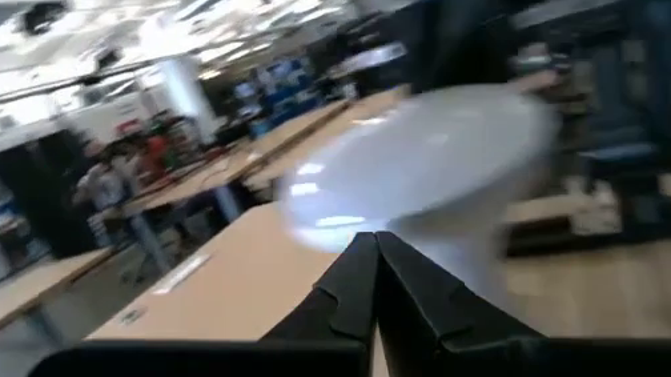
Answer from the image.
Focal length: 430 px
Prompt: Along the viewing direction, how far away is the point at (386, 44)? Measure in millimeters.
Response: 270 mm

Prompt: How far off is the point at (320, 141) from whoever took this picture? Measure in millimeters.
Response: 2598 mm

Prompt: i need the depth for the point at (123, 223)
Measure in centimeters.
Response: 339.1 cm

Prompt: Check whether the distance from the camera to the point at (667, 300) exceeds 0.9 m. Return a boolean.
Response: False

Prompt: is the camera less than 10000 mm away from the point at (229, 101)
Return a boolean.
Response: True

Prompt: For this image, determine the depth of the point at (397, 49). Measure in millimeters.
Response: 255 mm

